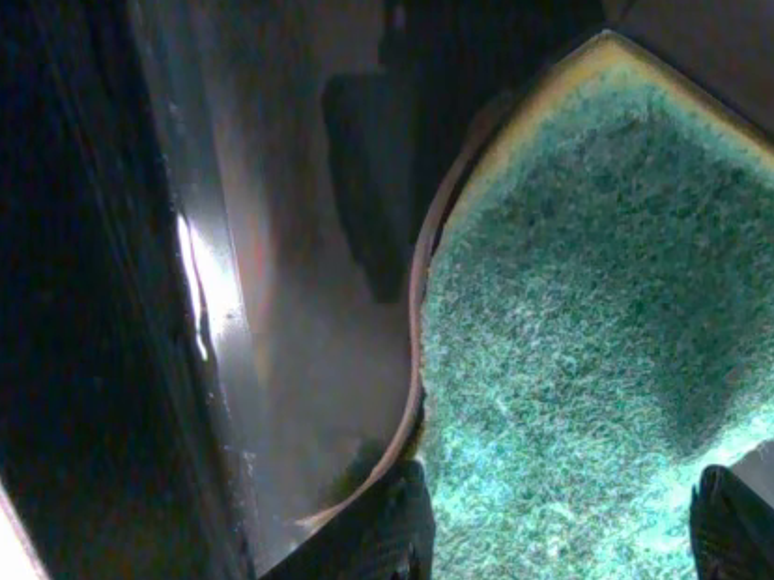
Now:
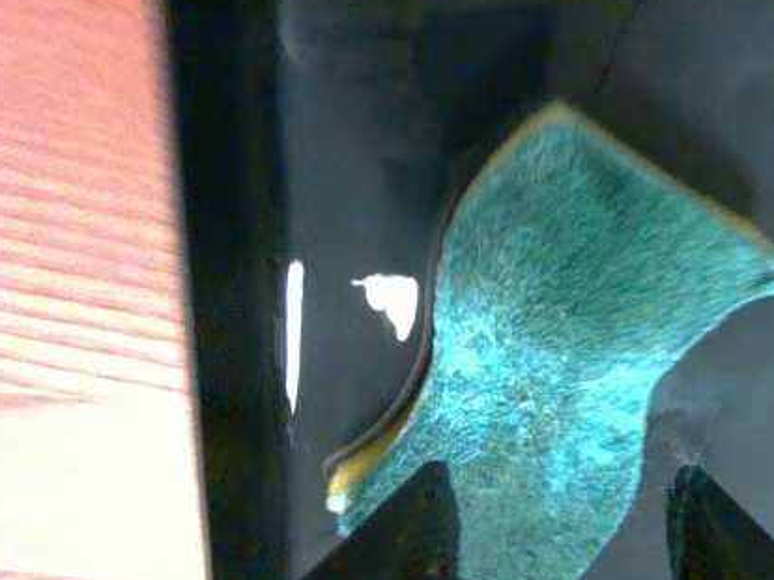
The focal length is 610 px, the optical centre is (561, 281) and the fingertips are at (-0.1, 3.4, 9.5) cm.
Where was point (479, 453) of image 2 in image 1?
[493, 561]
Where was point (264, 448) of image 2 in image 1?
[207, 535]
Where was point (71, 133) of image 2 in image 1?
out of view
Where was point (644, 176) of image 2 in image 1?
[762, 179]
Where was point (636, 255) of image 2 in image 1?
[744, 303]
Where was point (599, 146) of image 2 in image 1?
[688, 128]
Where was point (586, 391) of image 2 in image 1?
[650, 487]
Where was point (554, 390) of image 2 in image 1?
[604, 491]
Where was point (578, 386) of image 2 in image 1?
[640, 483]
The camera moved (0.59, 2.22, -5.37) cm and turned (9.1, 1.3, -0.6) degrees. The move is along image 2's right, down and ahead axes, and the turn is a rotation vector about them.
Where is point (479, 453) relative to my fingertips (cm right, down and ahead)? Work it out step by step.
Match in image 1: (493, 561)
Lens distortion: small
Without the rotation = (493, 561) rotated by (-9.1, -1.3, 0.6) degrees = (468, 689)
Shift in y = 689 - 453 = 236 px
Pixels from centre = 689 - 281 = 408 px
Depth = (focal length × move down - pixels from centre × move ahead) / shift = (610 × 2.22 - 408 × (-5.37)) / 236 = (1354.2 - (-2190.96)) / 236 = 3545.16 / 236 = 15.0 cm
Right of the camera = (x - centre x) × depth / focal length = (479 - 561) × 15.0 / 610 = -2.0 cm
Down from the camera = (y - centre y) × depth / focal length = (453 - 281) × 15.0 / 610 = 4.2 cm
Offset = (right, down, depth) - fingertips = (-2.0, 4.2, 15.0) - (-0.1, 3.4, 9.5) = (-1.9, 0.8, 5.5) cm
If I closed now, would that point be between the fingertips? no
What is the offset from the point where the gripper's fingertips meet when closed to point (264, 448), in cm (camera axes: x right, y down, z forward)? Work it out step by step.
Match in image 1: (207, 535)
Lens distortion: small
Without the rotation = (207, 535) rotated by (-9.1, -1.3, 0.6) degrees = (153, 658)
Shift in y = 658 - 448 = 210 px
Pixels from centre = 658 - 281 = 377 px
Depth = (focal length × move down - pixels from centre × move ahead) / shift = (610 × 2.22 - 377 × (-5.37)) / 210 = (1354.2 - (-2024.49)) / 210 = 3378.69 / 210 = 16.1 cm
Right of the camera = (x - centre x) × depth / focal length = (264 - 561) × 16.1 / 610 = -7.8 cm
Down from the camera = (y - centre y) × depth / focal length = (448 - 281) × 16.1 / 610 = 4.4 cm
Offset = (right, down, depth) - fingertips = (-7.8, 4.4, 16.1) - (-0.1, 3.4, 9.5) = (-7.7, 1.0, 6.6) cm
If I closed now, would that point be between the fingertips? no
